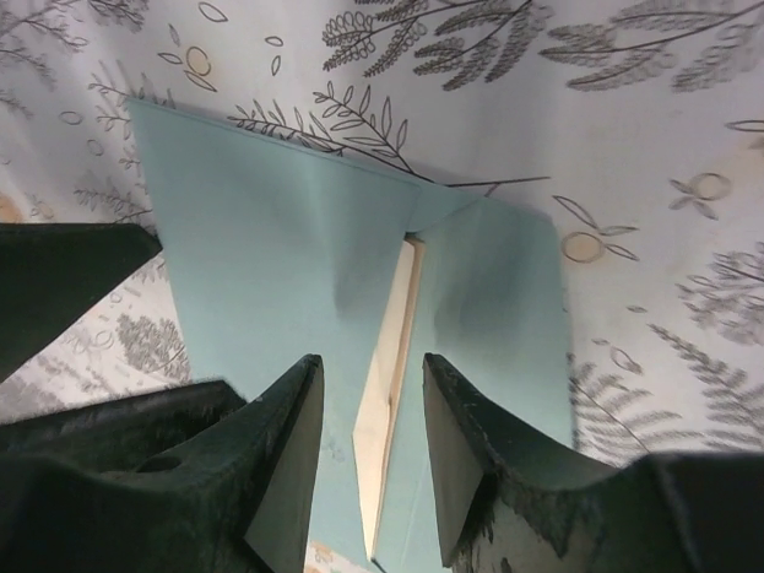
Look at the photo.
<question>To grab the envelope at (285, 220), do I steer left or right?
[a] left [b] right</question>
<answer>[a]</answer>
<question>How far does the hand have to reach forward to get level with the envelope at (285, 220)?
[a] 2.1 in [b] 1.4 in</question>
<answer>[b]</answer>
